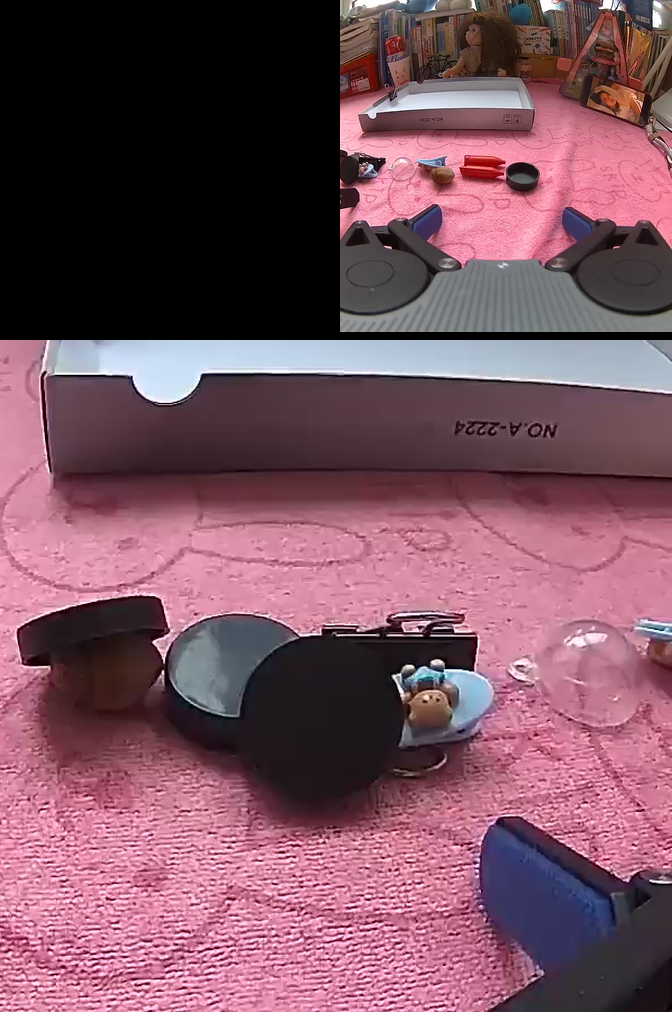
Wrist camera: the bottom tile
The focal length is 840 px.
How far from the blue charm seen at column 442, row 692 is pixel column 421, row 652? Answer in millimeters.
14 millimeters
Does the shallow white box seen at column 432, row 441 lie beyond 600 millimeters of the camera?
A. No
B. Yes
A
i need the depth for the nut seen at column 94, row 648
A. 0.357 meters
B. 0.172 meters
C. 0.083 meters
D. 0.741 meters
B
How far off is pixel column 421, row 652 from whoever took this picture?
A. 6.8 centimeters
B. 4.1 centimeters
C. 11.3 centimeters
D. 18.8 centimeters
D
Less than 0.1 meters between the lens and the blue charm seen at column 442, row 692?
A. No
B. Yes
A
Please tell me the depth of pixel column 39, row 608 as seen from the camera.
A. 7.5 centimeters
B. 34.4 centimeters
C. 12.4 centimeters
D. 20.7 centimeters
D
